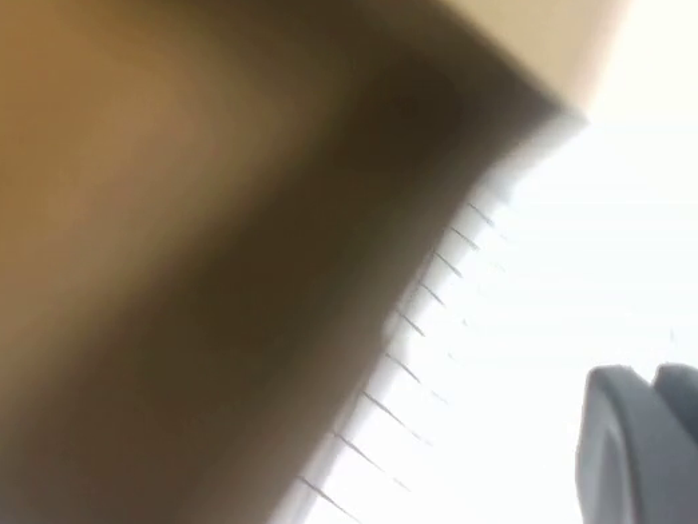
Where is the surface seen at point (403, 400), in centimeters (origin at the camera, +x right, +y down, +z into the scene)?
(3.7, 9.5, 54.9)

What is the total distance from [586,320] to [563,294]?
0.094 ft

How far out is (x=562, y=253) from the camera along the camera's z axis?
732mm

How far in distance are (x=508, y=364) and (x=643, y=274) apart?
187 mm

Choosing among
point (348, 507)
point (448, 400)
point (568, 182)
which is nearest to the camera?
point (348, 507)

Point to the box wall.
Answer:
(189,210)

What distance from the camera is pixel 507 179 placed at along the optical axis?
0.713 metres

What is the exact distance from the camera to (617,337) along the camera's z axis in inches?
27.76

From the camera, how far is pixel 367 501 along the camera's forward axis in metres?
0.493

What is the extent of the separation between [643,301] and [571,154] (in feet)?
0.544

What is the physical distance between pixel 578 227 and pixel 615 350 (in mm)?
111

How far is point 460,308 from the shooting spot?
627 mm

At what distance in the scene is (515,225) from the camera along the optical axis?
72.1cm

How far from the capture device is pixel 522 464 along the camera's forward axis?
0.571 m

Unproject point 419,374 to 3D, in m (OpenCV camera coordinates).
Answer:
(0.049, 0.080, 0.569)

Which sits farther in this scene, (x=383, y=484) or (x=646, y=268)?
(x=646, y=268)

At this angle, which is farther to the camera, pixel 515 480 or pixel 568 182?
pixel 568 182

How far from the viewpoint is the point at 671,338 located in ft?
2.441
